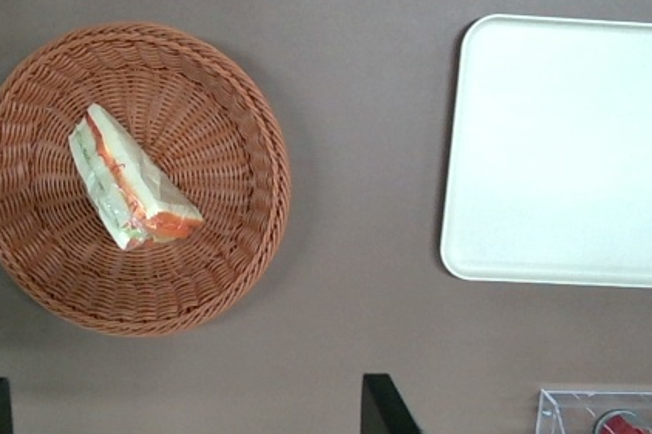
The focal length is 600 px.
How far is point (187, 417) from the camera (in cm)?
65.4
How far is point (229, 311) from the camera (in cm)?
63.2
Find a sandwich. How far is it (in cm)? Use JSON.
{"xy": [142, 207], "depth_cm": 48.4}
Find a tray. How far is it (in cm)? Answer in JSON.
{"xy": [603, 145], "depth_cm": 59.9}
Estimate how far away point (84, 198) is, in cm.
59.2
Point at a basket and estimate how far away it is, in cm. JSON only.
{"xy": [193, 110], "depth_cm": 57.9}
